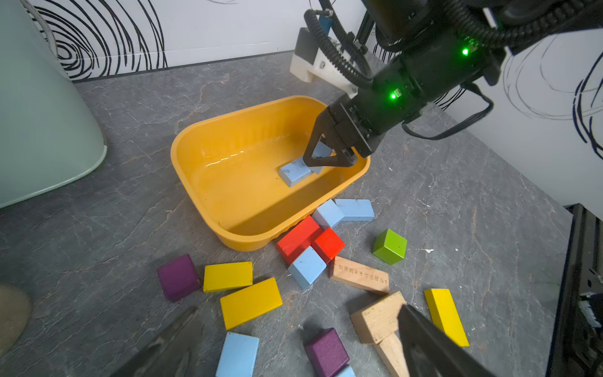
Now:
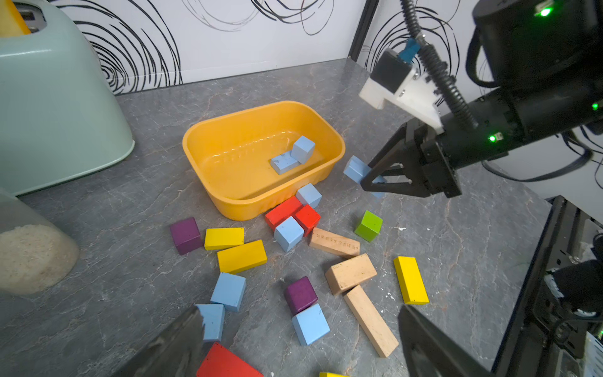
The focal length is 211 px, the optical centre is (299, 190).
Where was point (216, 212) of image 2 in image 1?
[215, 240]
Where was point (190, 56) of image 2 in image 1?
[174, 35]
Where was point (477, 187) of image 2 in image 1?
[501, 197]
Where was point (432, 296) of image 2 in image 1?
[469, 334]
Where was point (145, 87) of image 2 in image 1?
[120, 70]
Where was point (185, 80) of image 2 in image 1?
[170, 63]
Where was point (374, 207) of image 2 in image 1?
[397, 225]
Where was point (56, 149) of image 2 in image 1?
out of view
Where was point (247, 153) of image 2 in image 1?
[250, 159]
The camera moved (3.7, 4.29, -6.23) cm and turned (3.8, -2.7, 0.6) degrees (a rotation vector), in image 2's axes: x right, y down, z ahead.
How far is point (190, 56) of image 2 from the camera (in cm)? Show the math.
Match in image 1: (174, 35)
Lens distortion: small, but non-square pixels can throw off triangulation
Depth ~ 49.8 cm
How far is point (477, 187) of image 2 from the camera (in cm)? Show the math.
Match in image 1: (501, 197)
Lens distortion: small
With the camera's turn undone = (501, 197) rotated by (-3.8, 2.7, -0.6) degrees = (522, 209)
Disparity in x = 522 - 477 = 45 px
Pixels from centre = 522 - 299 = 223 px
Depth = (focal length * move right - pixels from centre * move ahead) / disparity = (211 * 3.7 - 223 * (-6.23)) / 45 = (780.7 - (-1389.29)) / 45 = 2169.99 / 45 = 48.2 cm
